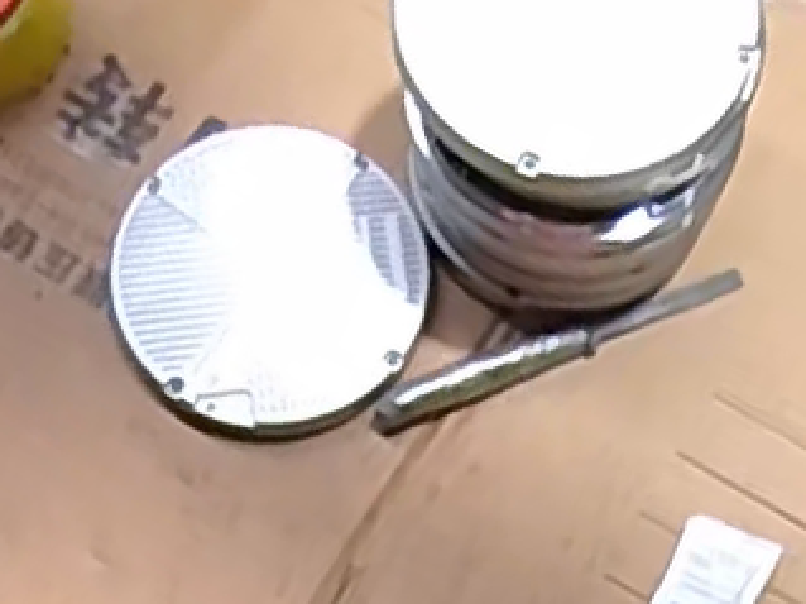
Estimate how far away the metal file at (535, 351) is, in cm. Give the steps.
Edges: (371, 421), (740, 272)
Physical span ≈ 18.2 cm
Span in the image = √((740 − 371)² + (421 − 272)²) = 398 px
Focal length ≈ 1500 px
Depth = focal length × physical span / span in the image = 1500 × 18.2 / 398 = 68.6 cm
